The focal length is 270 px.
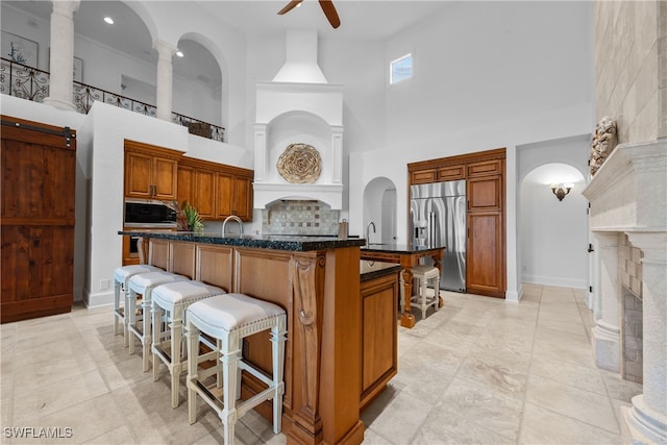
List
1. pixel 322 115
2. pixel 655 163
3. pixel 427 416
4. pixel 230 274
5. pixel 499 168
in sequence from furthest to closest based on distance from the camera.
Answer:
1. pixel 322 115
2. pixel 499 168
3. pixel 230 274
4. pixel 427 416
5. pixel 655 163

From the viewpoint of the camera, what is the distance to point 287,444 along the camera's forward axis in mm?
1315

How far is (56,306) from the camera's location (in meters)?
3.32

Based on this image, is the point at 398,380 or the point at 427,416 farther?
the point at 398,380

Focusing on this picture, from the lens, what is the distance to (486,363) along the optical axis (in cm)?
219

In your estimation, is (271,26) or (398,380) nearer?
(398,380)

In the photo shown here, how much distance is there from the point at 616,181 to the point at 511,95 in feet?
13.2

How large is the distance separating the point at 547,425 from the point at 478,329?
149 centimetres

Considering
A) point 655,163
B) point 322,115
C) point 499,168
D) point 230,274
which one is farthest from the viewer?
point 322,115

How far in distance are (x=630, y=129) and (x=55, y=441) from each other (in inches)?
137

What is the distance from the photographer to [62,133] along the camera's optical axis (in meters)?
3.36

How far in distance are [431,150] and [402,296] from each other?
2.95 metres

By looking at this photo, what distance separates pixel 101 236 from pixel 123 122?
5.45ft

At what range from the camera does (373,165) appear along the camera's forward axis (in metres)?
5.79

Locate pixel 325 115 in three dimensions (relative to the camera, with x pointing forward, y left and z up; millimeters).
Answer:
(5488, 160, 2198)

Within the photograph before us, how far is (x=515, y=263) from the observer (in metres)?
4.16

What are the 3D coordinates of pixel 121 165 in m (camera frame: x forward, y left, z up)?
(3.87, 3.07, 0.83)

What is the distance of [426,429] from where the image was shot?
146 centimetres

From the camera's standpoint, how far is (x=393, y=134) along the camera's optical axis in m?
6.32

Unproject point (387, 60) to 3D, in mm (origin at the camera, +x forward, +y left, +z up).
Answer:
(6465, -1295, 3897)

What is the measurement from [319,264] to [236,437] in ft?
3.39

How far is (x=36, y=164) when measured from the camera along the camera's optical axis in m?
3.21

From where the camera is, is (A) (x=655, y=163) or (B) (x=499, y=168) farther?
(B) (x=499, y=168)
